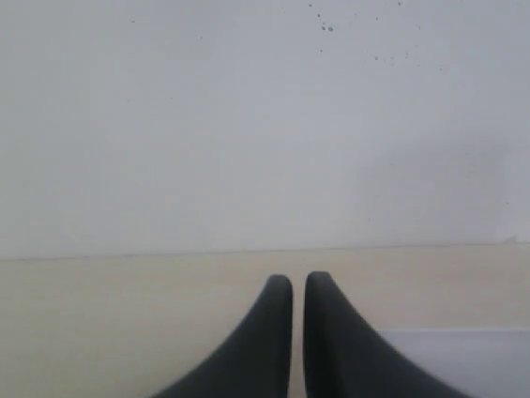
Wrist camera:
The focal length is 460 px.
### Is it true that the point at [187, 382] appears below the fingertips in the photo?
yes

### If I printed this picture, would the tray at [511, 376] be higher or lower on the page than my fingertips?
lower

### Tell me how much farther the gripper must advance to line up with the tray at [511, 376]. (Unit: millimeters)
251

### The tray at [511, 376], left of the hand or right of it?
right

